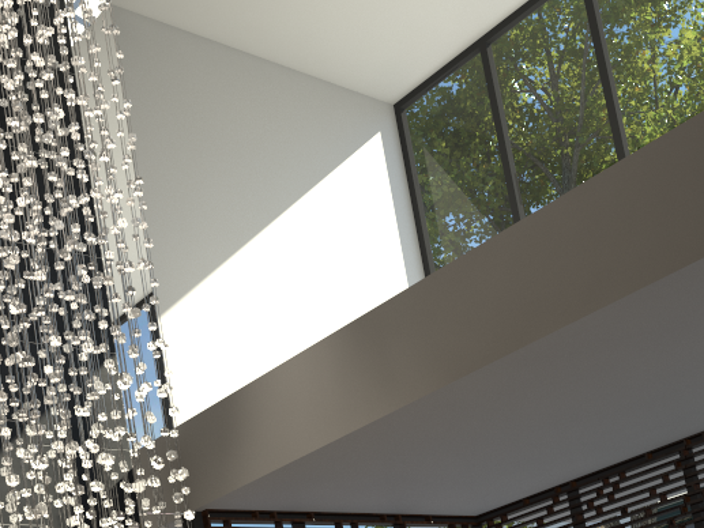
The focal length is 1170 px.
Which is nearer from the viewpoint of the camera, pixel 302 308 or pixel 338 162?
pixel 302 308

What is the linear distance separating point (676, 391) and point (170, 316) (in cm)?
294

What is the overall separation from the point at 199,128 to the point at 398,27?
1.54 metres

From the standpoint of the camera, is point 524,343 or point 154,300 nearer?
point 524,343

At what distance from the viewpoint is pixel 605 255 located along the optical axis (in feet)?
15.1

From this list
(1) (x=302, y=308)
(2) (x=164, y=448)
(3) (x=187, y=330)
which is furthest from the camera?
(1) (x=302, y=308)

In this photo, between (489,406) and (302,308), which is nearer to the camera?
(489,406)

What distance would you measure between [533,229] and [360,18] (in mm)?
3692

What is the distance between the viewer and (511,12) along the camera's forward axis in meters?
8.46

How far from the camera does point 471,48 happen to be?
870cm

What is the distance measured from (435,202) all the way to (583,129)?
4.38 feet

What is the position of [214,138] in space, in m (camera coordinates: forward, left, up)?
(7.88, 0.85, 0.74)

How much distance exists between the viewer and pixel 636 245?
4494mm

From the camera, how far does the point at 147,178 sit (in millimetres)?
7375

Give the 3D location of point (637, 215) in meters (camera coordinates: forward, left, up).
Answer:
(4.52, -1.06, 0.17)

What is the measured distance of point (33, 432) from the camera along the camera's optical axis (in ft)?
15.4

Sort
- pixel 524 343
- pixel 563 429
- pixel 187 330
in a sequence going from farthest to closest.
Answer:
1. pixel 187 330
2. pixel 563 429
3. pixel 524 343

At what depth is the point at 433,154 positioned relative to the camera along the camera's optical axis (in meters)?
8.86

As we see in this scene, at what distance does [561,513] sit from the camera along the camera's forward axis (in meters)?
7.40

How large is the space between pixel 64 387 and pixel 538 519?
12.8ft

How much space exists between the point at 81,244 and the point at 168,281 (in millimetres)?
1385

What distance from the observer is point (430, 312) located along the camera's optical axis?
17.3 ft

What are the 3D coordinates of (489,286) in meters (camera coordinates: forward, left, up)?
(5.03, -0.57, -0.09)
